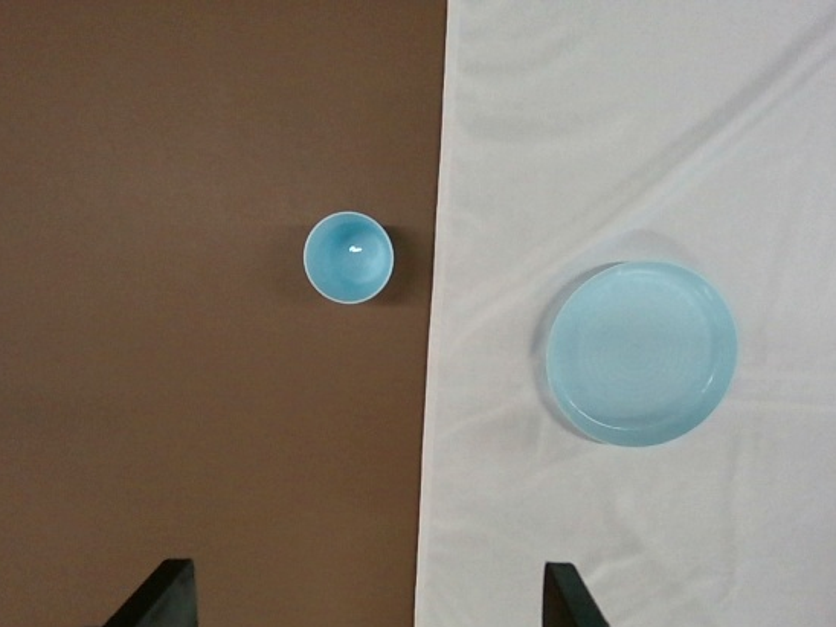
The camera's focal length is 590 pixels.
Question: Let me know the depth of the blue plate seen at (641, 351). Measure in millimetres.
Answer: 583 millimetres

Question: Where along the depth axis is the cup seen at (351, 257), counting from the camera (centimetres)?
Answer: 57.5 centimetres

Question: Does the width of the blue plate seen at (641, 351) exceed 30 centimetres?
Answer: no

